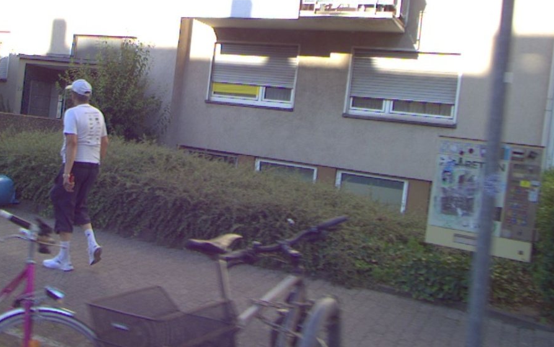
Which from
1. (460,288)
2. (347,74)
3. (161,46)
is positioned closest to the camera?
(460,288)

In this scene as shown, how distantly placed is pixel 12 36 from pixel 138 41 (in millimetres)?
5604

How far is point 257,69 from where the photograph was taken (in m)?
14.9

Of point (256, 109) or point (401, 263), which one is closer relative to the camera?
point (401, 263)

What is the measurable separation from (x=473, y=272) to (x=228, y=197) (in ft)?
9.15

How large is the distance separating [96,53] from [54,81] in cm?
153

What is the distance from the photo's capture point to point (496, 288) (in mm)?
6576

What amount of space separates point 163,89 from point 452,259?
979cm

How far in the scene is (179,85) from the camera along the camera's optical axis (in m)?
15.4

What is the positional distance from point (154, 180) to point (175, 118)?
26.1ft

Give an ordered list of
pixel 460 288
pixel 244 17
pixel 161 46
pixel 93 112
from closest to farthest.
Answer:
pixel 93 112, pixel 460 288, pixel 244 17, pixel 161 46

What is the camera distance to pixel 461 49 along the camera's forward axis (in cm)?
1325

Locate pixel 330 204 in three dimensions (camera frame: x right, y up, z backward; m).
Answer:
(0.67, -0.38, -8.34)

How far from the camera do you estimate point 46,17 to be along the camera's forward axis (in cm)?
1647

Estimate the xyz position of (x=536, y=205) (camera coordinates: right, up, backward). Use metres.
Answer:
(2.29, -0.27, -6.05)

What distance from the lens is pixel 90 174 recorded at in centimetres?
540

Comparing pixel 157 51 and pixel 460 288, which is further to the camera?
pixel 157 51

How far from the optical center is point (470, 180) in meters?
6.26

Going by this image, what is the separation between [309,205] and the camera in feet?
25.5

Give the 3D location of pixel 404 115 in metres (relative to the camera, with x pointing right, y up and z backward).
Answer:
(2.67, 1.21, -13.76)

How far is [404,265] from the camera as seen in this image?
6.68 meters

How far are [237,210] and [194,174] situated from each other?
161cm
